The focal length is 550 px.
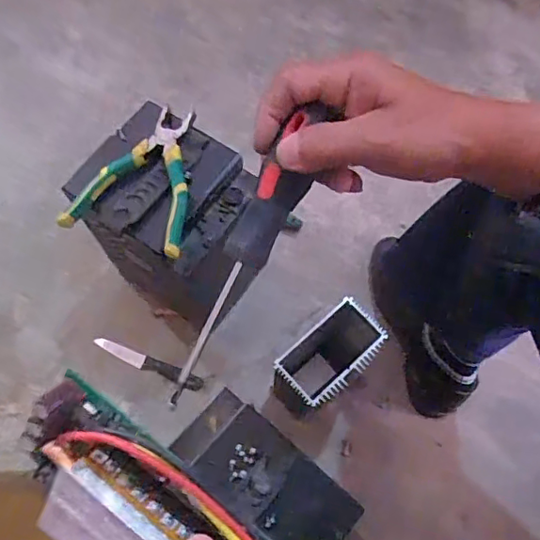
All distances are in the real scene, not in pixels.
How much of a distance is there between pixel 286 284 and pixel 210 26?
0.561 meters

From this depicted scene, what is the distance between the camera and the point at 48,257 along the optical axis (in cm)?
87.8

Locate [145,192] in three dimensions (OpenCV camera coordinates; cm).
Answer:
(-13.9, -8.6, 61.6)

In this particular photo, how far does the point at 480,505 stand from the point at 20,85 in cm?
101.6

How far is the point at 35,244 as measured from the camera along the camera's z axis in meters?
0.890

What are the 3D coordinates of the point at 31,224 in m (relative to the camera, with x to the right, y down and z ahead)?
(-0.390, -0.075, 0.906)

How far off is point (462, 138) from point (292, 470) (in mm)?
336

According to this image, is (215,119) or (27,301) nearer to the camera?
(27,301)

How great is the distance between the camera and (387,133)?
302mm

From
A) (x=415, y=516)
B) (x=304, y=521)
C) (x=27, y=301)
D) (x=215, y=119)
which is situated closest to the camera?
(x=304, y=521)

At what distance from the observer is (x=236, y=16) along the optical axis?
1117mm

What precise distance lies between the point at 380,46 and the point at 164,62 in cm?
42.7

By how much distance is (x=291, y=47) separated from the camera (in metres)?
1.029

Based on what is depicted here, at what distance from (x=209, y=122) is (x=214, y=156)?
40.3cm

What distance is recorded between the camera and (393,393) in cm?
77.6

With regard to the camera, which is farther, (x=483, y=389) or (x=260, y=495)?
(x=483, y=389)

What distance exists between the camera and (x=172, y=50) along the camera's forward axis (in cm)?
102.9

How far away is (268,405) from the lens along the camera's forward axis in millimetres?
791

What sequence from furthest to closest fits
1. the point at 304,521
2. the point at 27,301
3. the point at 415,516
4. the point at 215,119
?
the point at 215,119, the point at 27,301, the point at 415,516, the point at 304,521

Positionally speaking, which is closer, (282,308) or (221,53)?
(282,308)

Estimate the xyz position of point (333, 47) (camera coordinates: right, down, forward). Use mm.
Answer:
(120, -419, 1044)

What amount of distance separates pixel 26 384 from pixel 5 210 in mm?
298

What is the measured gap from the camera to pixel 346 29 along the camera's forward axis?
1.063m
